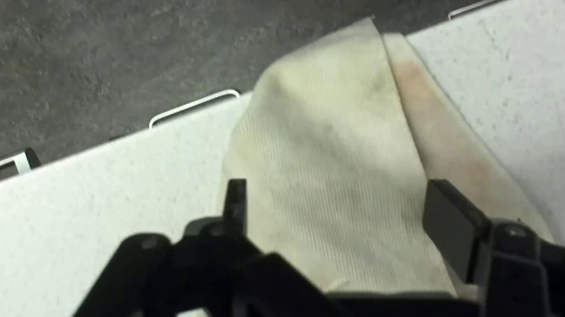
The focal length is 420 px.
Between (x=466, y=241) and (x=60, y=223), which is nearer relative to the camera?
(x=466, y=241)

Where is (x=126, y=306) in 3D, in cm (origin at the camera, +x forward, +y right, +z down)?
(8.9, -3.4, 3.2)

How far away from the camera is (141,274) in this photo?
0.100 meters

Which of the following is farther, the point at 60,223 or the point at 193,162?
the point at 60,223

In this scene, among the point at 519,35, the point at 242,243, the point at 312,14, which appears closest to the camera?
the point at 242,243

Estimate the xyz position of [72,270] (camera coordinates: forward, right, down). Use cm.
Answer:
(34.6, -17.7, 9.4)

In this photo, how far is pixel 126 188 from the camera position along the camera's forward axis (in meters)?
0.320

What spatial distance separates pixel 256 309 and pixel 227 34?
117.1cm

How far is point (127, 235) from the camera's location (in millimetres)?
328

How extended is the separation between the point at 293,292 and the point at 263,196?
18.1 centimetres

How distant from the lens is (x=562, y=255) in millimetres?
122

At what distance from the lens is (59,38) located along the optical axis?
1294 mm

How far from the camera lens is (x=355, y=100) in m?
0.263

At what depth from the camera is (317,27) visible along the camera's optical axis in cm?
113.8

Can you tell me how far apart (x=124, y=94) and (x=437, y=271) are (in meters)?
1.219

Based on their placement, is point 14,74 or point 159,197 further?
point 14,74

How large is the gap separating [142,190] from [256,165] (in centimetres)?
10.3

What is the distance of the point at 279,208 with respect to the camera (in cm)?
26.9

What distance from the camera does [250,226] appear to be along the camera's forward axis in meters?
0.275

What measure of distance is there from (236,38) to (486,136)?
1015 millimetres

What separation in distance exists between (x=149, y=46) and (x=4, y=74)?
21.82 inches

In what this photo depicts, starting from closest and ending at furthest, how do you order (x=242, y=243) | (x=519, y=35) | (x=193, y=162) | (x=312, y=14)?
(x=242, y=243), (x=519, y=35), (x=193, y=162), (x=312, y=14)

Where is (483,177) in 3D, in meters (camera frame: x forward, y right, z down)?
(0.259, 0.119, 0.011)
